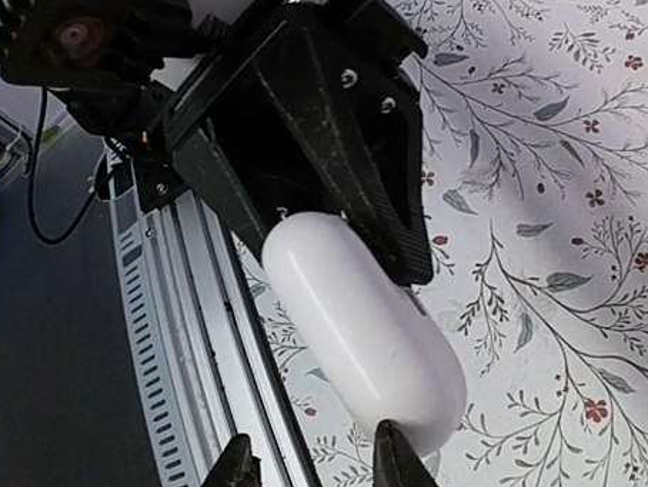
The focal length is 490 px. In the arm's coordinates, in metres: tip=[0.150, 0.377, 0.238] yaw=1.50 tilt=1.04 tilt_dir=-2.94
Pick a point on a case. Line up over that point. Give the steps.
Case: at (357, 327)
Spot straight below the gripper: (466, 451)
Error right in the picture: about 0.011 m (measured parallel to the ground, though from here the point appears left of the landing spot)
Error up in the picture: about 0.026 m
Picture right, in the arm's axes = (cos(yaw), sin(yaw)) = (cos(1.50), sin(1.50)) = (0.071, 0.997)
Picture up, in the arm's axes = (-sin(yaw), cos(yaw)) = (-0.997, 0.071)
Move = error right * picture right + error up * picture up = 0.011 * (0.071, 0.997) + 0.026 * (-0.997, 0.071) = (-0.025, 0.013) m
Target = tip + move = (0.150, 0.377) + (-0.025, 0.013) = (0.125, 0.390) m
Length of the move = sqrt((-0.025)^2 + 0.013^2) = 0.028 m
Lined up to begin with (within 0.02 m)? 0.028 >= 0.02, so no
